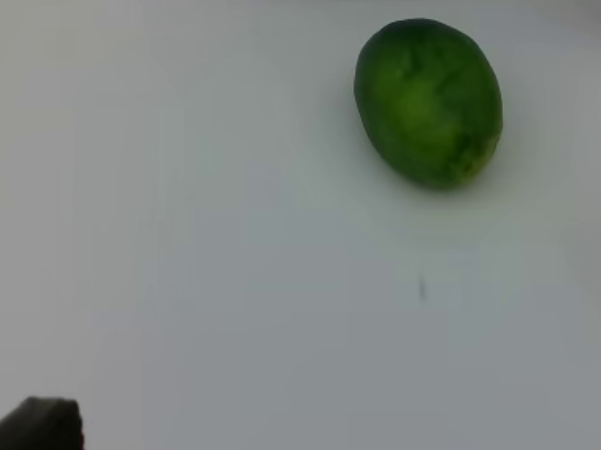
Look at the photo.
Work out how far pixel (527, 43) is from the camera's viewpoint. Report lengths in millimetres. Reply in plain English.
501 mm from the camera.
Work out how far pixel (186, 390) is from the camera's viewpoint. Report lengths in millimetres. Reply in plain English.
397 mm from the camera.
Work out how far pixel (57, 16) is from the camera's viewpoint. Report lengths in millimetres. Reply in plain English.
526 mm from the camera.
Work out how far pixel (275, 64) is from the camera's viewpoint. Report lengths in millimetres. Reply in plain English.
501 mm from the camera.
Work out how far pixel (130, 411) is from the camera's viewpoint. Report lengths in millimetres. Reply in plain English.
392 mm from the camera.
